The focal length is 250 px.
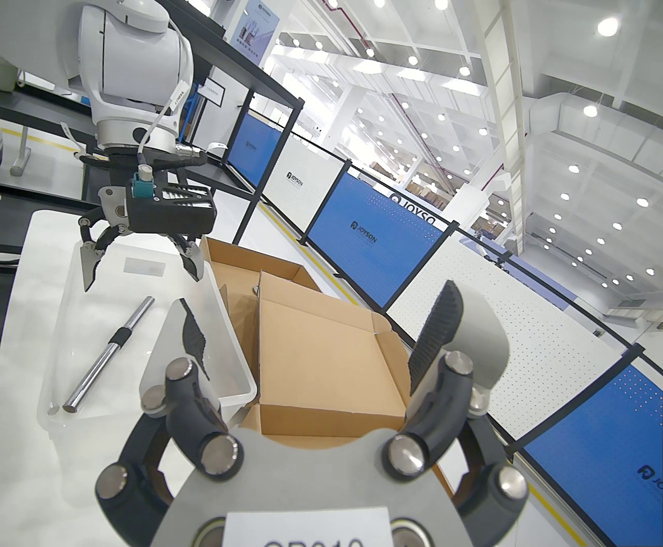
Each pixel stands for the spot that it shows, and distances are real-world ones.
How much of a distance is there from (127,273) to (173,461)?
0.305m

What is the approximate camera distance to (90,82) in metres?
0.218

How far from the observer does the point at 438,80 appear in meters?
3.797

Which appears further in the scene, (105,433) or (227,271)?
(227,271)

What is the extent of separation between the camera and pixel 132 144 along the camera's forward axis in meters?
0.240

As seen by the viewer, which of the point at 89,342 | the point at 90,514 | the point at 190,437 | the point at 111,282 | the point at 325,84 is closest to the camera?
the point at 190,437

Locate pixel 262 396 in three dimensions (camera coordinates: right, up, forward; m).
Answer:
(-0.077, -0.161, 0.319)

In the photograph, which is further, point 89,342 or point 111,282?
point 111,282

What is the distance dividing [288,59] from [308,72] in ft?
1.941

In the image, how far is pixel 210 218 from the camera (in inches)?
9.01

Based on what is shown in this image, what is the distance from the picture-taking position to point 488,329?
78 millimetres

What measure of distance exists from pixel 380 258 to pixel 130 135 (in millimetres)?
2455

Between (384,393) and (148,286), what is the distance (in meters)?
0.461

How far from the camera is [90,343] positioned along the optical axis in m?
0.324

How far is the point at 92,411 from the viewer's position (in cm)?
26.6

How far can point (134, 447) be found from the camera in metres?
0.066

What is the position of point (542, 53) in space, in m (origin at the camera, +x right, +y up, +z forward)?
(2.414, 2.380, 2.410)

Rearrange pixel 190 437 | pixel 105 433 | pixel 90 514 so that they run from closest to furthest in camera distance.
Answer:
pixel 190 437 < pixel 90 514 < pixel 105 433

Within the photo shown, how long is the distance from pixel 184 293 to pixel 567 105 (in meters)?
4.576

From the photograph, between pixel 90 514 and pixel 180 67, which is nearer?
pixel 90 514

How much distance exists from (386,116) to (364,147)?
2.625 feet

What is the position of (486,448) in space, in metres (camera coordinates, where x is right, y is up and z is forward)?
(0.045, -0.049, 0.066)

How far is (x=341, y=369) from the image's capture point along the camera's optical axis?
42.4 cm
